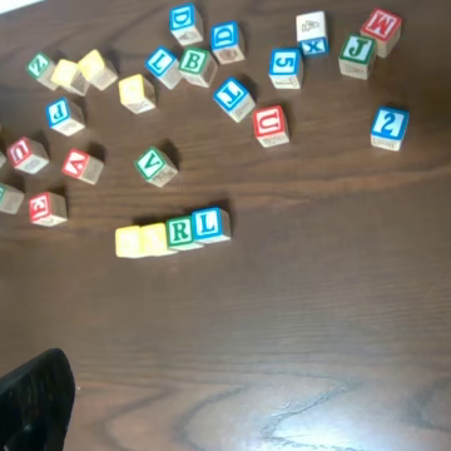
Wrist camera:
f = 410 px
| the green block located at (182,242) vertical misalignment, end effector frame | 12.1 centimeters down |
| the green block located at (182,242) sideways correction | 8.8 centimeters to the left |
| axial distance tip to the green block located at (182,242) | 30.2 centimeters |
